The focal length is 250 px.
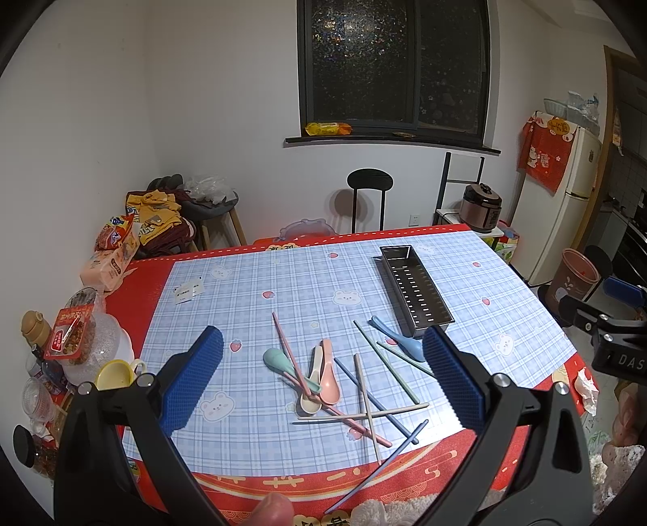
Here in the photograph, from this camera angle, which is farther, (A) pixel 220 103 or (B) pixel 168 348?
(A) pixel 220 103

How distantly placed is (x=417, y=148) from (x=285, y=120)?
2.710 ft

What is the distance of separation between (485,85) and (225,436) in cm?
233.0

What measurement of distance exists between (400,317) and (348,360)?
0.161 metres

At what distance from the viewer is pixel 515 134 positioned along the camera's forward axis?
1374 millimetres

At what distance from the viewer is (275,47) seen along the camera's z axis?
93.1cm

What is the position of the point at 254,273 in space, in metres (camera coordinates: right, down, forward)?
(-0.188, 0.036, 0.665)

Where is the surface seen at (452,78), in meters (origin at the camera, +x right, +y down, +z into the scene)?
(0.905, -1.273, 1.232)

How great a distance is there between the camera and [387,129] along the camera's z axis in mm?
1392

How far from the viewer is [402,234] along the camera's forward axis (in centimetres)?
81.0

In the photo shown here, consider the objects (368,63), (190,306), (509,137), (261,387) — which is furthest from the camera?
(509,137)

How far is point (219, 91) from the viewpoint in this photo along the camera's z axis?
39.88 inches

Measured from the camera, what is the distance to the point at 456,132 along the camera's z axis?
1.489 meters

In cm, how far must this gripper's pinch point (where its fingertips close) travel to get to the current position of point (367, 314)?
43.7

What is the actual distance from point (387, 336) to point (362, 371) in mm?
103

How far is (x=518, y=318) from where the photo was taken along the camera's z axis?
19.37 inches

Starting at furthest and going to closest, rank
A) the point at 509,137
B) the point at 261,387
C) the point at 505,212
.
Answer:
the point at 505,212
the point at 509,137
the point at 261,387

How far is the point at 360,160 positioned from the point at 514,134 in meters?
1.394

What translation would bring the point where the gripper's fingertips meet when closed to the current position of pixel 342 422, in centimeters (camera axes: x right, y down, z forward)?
(3.2, 23.7, 22.3)

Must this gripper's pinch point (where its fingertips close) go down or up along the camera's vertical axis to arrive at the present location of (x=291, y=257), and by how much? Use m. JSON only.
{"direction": "up", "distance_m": 0.042}

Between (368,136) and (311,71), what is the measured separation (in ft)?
1.675

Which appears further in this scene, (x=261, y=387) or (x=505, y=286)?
(x=505, y=286)

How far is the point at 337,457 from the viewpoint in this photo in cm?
30.2

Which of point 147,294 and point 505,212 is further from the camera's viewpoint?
point 505,212

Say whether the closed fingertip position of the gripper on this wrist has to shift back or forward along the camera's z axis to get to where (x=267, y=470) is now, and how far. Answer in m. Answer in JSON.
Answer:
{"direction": "forward", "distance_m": 0.149}

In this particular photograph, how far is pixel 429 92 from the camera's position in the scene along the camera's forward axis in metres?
1.291

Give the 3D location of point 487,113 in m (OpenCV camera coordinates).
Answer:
(1.267, -1.125, 1.364)
